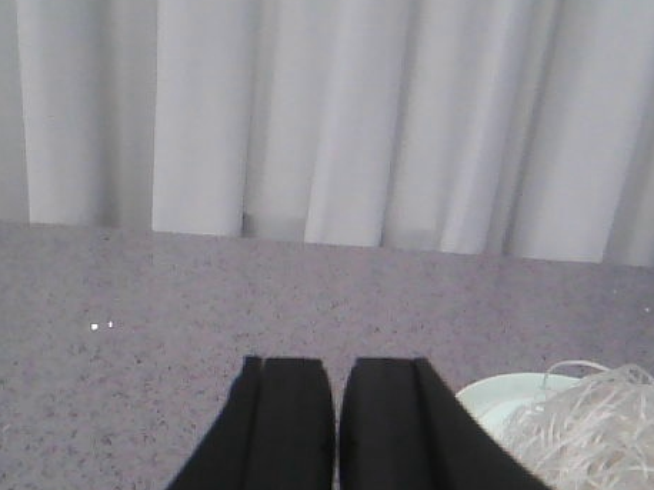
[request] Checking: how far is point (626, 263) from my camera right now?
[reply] About 78.1cm from the camera.
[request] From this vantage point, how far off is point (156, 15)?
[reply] Maybe 65.4cm.
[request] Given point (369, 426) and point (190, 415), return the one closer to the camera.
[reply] Going with point (369, 426).
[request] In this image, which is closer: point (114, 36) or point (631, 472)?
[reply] It looks like point (631, 472) is nearer.
